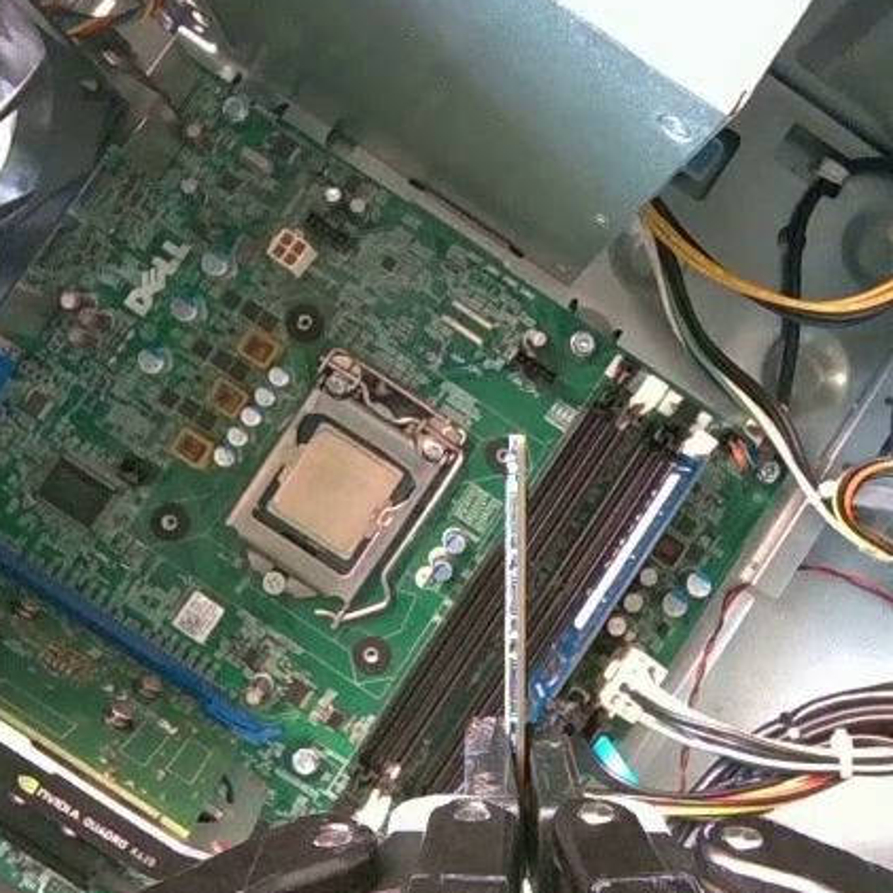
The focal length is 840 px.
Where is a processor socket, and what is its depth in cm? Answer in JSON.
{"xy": [357, 469], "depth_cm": 26.0}
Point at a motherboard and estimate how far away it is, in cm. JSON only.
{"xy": [168, 565], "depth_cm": 26.1}
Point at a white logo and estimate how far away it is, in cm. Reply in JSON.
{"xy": [141, 298], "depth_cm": 26.1}
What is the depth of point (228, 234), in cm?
26.3
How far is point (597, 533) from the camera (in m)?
0.26
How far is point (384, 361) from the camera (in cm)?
26.5
